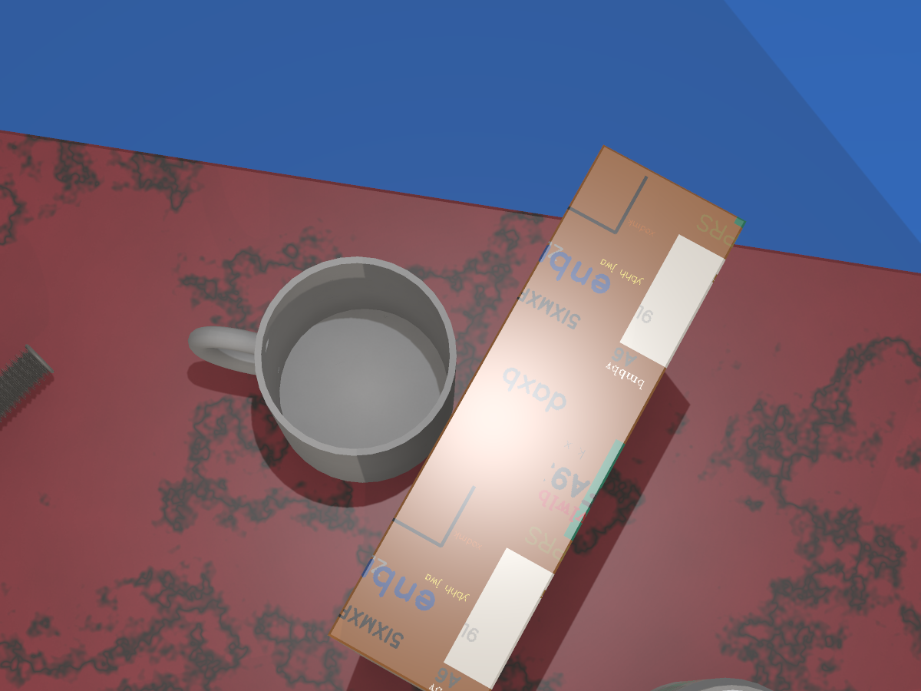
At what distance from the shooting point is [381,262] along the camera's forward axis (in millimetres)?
873

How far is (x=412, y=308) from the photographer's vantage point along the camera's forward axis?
3.058ft

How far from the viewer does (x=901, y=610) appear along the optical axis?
0.954 meters

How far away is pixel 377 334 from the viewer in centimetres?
97.2

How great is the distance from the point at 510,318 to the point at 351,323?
297 mm

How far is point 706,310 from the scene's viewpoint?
38.58 inches

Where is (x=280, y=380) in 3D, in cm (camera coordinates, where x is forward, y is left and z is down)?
(96.6, 8.9, 1.7)

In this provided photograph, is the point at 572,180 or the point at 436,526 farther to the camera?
the point at 572,180

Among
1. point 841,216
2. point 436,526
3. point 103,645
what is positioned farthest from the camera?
point 841,216

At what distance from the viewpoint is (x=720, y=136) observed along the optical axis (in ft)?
5.515

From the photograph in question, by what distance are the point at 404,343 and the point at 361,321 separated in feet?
0.079

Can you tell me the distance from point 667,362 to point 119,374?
0.377 meters

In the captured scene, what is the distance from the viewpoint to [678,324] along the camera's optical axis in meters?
0.684

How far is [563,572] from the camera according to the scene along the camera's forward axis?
0.956 meters

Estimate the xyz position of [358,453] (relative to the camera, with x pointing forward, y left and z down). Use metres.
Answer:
(0.857, 0.045, 0.047)

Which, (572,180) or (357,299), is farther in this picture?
(572,180)

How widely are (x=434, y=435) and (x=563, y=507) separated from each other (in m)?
0.250
